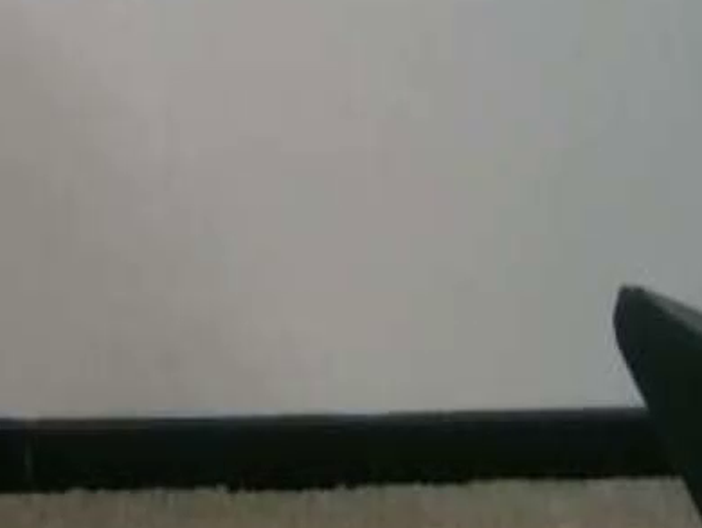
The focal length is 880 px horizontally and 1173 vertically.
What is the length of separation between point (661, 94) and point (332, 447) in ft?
1.06

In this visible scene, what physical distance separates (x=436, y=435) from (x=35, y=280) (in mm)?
341

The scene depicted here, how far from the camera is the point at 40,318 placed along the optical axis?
2.161 feet

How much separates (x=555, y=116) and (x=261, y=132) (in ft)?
0.71

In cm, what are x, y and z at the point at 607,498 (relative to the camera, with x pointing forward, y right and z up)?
(78.2, 20.9, -14.6)

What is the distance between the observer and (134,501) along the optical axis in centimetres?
70.4

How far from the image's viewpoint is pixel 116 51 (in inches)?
23.84

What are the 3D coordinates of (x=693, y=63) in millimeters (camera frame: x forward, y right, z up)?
(692, 246, 110)

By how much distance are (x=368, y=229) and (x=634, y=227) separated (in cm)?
20.8

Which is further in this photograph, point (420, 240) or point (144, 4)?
point (420, 240)

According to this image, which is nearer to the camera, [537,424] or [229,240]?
[229,240]

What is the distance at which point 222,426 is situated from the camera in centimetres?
71.4

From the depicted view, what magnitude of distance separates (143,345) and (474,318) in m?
0.26

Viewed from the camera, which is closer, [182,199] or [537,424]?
[182,199]

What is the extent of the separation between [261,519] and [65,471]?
0.16m

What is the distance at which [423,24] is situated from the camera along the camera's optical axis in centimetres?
64.3

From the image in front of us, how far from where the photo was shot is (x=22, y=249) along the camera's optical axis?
0.64 meters

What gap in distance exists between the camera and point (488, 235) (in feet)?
2.32

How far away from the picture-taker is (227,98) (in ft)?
2.07

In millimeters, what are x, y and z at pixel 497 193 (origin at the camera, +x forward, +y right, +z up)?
(696, 107, 41)

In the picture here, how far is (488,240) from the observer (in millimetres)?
707
